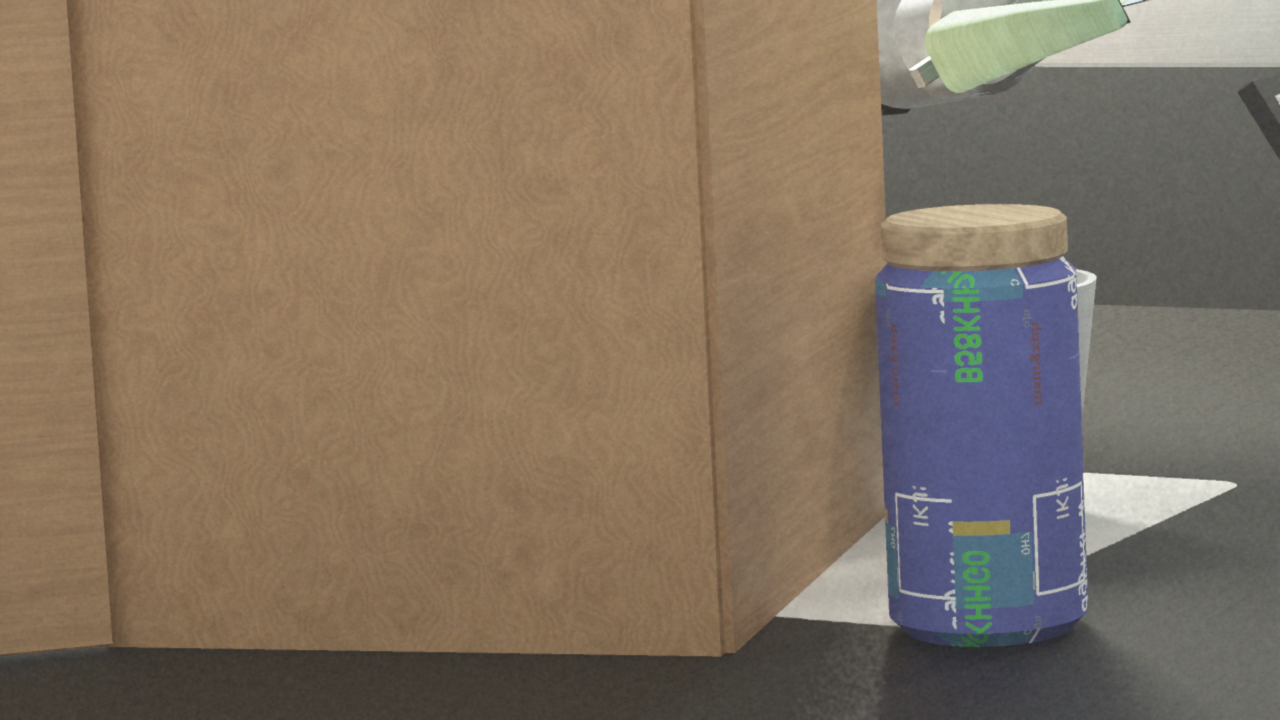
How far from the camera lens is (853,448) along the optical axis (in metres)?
1.634

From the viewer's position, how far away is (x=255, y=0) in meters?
1.466

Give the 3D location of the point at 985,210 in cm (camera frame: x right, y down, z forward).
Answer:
(12.0, -5.2, 147.0)

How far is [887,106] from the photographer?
77.12 inches

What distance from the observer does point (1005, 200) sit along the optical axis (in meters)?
2.269

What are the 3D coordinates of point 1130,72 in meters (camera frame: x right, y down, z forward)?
(0.256, -0.150, 2.221)

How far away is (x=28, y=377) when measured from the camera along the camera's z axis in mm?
1493

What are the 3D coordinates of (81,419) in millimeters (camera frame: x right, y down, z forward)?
(-197, 21, 1500)

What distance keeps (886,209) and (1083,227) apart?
116 millimetres

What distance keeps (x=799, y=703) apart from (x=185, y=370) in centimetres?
26.2

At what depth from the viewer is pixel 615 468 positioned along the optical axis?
4.784 feet

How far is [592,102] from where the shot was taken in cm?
143.9

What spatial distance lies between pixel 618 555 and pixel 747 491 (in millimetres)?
53

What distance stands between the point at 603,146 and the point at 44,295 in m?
0.209

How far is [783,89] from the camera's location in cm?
153.2

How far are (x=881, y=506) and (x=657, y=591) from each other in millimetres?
237

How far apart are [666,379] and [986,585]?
129 millimetres

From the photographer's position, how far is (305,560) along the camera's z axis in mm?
1496
